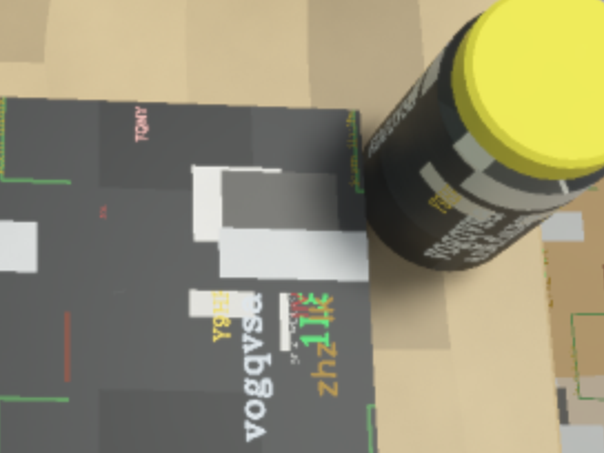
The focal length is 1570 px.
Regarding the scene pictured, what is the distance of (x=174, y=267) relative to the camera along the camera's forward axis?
527mm

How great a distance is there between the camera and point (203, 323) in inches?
20.62

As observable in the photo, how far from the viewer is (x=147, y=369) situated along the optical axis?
51.5 cm

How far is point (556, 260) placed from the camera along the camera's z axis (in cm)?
129.5

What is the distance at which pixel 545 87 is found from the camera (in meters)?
0.472

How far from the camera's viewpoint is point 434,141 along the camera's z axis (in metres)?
0.495
